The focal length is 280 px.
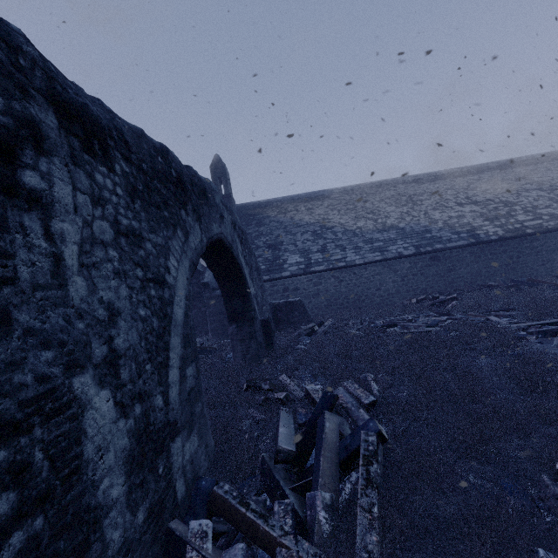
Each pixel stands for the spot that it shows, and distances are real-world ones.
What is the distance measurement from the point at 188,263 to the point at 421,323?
8.81m

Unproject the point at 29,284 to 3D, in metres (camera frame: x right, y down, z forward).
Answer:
(-1.36, 0.03, 1.52)

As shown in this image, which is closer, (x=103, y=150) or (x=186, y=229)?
(x=103, y=150)

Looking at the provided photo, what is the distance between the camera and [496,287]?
1352 centimetres

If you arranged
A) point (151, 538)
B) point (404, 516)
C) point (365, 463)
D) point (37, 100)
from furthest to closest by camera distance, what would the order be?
point (365, 463) → point (404, 516) → point (151, 538) → point (37, 100)

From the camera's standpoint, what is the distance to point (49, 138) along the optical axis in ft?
5.92

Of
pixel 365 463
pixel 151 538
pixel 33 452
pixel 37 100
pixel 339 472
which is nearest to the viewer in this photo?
pixel 33 452

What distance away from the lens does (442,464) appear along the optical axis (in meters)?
2.93

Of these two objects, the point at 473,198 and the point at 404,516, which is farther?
the point at 473,198

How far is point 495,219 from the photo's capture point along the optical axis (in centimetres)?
1648

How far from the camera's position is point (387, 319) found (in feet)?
38.5

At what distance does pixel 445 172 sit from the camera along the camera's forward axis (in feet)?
71.7

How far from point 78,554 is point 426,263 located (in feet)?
55.1

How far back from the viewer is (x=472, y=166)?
21984 millimetres

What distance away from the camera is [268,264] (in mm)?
15922

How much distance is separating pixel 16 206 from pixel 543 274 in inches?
835

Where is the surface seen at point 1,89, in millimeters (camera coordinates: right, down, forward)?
(-1528, -1043, 1535)

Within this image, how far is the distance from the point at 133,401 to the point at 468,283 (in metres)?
17.4

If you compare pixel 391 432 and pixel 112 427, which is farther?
pixel 391 432

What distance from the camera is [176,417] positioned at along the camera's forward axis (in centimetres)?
289

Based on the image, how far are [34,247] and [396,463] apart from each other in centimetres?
366

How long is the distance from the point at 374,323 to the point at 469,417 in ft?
28.6

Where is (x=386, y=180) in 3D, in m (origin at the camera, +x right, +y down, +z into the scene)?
(8.43, -7.68, 21.84)
